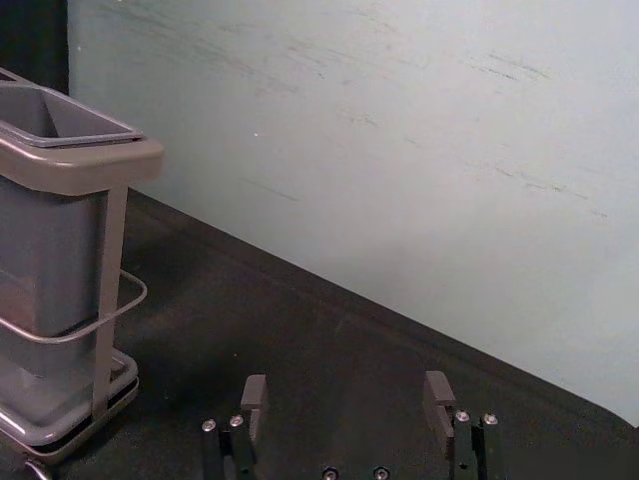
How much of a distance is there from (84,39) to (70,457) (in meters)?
0.820

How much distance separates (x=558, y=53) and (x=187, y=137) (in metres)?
0.634

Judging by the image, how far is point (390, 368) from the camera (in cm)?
34.3

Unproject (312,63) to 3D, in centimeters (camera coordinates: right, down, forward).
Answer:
(-1.1, -29.2, 64.5)

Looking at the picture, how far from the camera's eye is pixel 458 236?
67.1 cm

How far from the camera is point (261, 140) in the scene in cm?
72.1

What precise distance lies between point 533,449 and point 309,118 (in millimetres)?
560

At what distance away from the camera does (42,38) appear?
2.353 ft

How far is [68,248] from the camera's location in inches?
6.37

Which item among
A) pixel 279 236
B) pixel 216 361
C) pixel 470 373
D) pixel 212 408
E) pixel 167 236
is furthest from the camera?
pixel 279 236

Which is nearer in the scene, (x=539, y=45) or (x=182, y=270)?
(x=182, y=270)

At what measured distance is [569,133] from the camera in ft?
1.853

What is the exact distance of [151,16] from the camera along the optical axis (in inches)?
27.61

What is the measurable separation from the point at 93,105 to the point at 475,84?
2.419 feet

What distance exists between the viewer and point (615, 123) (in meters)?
0.543

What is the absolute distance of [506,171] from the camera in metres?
0.609

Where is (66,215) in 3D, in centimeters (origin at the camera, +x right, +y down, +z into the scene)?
(-9.9, -1.0, 15.3)

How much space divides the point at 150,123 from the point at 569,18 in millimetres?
723

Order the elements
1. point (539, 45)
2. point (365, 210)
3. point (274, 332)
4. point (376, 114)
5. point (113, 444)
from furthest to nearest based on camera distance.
point (365, 210)
point (376, 114)
point (539, 45)
point (274, 332)
point (113, 444)

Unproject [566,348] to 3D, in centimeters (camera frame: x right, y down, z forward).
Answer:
(43.2, 18.8, 68.0)

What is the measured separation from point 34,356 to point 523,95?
2.083 feet

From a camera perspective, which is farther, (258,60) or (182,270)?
(258,60)

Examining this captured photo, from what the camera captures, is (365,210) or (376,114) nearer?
(376,114)
